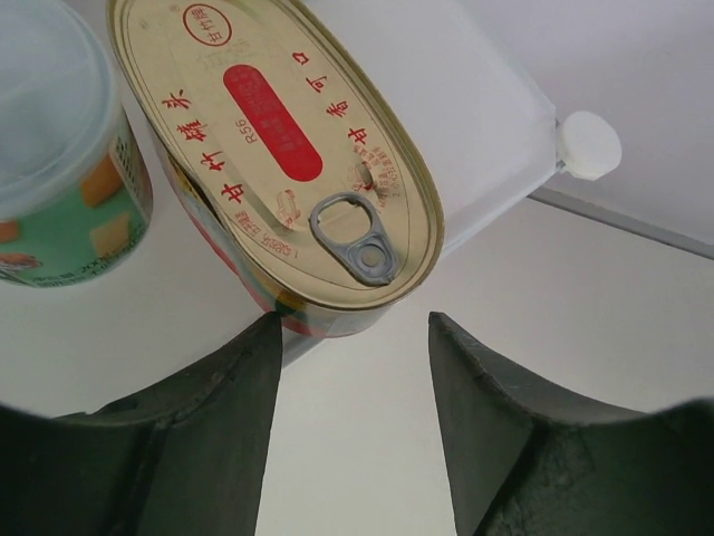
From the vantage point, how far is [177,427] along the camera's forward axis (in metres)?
0.064

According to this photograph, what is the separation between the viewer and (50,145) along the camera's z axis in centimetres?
10.2

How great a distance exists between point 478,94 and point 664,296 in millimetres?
580

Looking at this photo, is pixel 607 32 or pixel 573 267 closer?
pixel 607 32

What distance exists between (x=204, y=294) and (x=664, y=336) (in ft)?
2.193

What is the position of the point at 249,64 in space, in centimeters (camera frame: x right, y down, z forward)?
(-3.9, -7.1, 15.0)

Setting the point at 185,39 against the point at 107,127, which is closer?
the point at 107,127

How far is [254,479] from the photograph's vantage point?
4.34 inches

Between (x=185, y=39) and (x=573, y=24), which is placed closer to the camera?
(x=185, y=39)

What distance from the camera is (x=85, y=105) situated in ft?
0.352

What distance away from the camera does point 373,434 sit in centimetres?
46.1

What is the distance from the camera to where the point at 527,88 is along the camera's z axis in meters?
0.228

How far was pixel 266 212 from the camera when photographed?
0.431 feet

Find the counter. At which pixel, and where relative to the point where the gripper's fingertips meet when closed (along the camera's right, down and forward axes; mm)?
(547,324), offset (245, 54, 413)

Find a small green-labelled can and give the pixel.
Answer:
(56, 180)

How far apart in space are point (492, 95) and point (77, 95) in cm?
18.6

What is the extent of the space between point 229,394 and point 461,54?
0.211m

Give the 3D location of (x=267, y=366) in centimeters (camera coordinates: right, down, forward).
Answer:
(-2.7, 2.8, 12.4)

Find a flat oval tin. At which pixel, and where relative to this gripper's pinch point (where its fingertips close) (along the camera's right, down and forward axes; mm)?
(280, 168), offset (-23, -51, -11)

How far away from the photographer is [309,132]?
0.147 m
